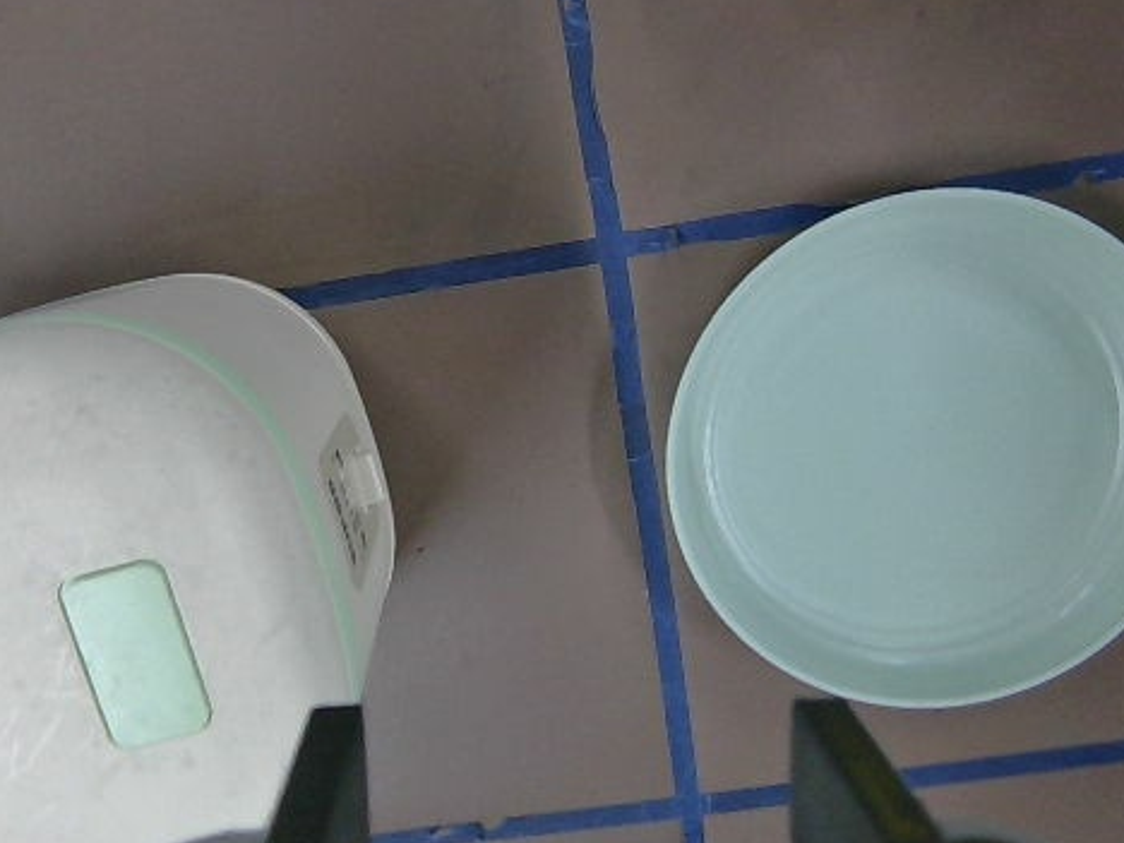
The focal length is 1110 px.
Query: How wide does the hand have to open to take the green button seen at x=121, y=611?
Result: 2.6 cm.
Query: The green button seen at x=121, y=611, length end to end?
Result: 4.5 cm.
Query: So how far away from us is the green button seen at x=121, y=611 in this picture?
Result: 26.2 cm.
